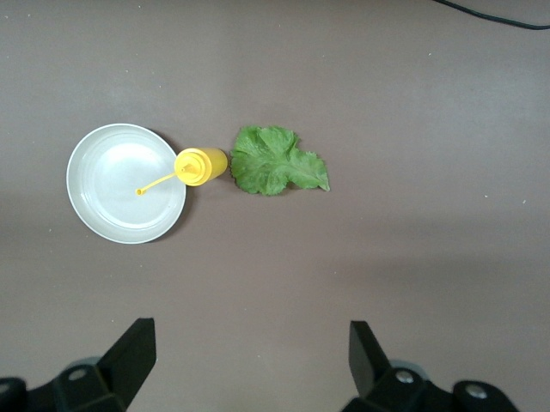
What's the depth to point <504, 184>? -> 54.7 cm
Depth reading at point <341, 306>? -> 59.2 cm
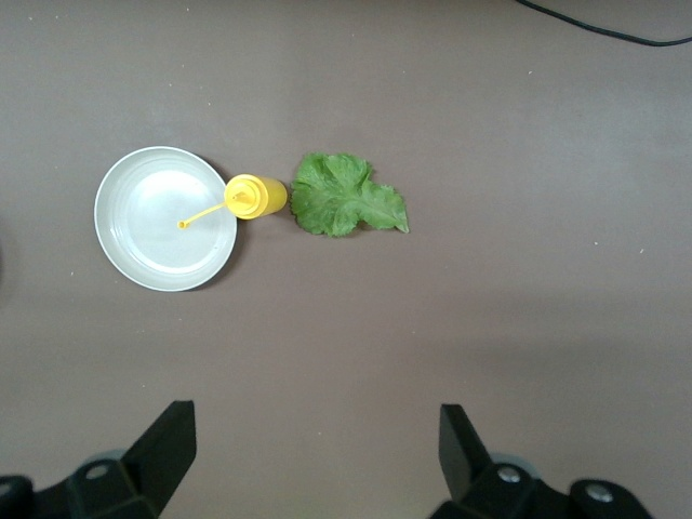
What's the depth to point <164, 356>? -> 62.7 cm
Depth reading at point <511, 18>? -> 53.9 cm
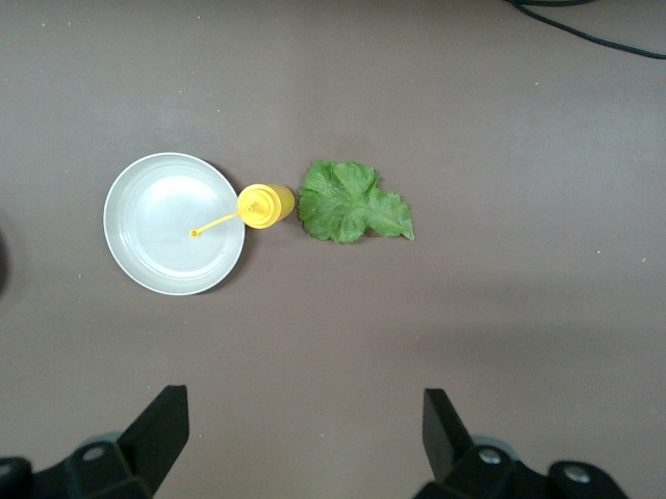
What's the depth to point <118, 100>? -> 55.5 cm
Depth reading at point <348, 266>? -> 57.9 cm
